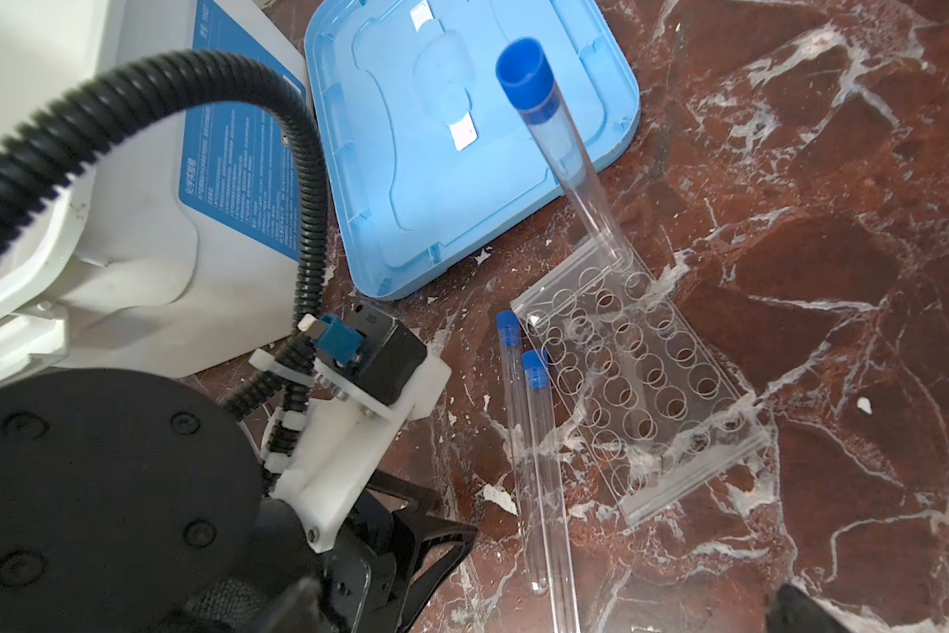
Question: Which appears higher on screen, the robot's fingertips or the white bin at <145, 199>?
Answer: The white bin at <145, 199>

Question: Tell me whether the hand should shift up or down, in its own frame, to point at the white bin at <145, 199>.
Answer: up

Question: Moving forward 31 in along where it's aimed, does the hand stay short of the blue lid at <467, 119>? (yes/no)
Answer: No

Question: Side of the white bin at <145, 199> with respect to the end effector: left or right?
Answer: left

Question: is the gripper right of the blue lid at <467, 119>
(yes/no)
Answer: Yes

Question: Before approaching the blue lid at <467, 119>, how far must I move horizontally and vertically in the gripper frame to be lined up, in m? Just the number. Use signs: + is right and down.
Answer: -0.049, -0.078

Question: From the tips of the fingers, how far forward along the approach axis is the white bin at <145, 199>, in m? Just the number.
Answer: 0.216

